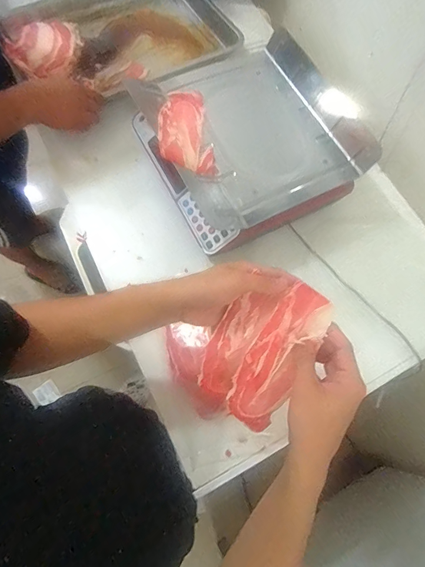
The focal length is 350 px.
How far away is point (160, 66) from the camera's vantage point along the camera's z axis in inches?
31.41

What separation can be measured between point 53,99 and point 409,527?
51.27 inches

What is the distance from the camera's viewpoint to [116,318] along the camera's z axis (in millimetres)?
416

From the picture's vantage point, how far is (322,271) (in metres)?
0.690

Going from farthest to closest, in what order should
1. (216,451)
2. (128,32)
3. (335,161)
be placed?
(128,32) > (335,161) > (216,451)

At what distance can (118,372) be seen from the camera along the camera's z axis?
1520 mm

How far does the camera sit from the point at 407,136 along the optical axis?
2.447 ft

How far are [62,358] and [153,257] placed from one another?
0.879ft

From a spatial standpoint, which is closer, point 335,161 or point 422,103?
point 335,161

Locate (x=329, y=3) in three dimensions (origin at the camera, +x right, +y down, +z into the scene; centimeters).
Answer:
(31.5, -75.5, 90.6)

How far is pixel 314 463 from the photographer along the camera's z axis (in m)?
0.372

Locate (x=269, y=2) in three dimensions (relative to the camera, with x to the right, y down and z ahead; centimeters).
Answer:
(15.2, -75.1, 90.0)

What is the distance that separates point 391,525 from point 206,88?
1.177 m

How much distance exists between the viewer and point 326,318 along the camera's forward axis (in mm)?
408

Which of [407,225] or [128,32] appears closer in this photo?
[407,225]

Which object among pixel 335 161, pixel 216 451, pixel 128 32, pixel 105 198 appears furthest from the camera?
pixel 128 32

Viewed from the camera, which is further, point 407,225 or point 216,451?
point 407,225

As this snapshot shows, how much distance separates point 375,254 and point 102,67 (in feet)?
2.452

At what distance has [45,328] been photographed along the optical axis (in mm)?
424

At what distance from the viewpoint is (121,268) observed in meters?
0.655

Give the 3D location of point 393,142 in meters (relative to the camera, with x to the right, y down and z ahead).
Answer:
(0.405, -0.317, 0.765)

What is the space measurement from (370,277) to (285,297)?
36.7 cm

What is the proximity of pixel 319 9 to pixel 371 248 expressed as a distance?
2.326 ft
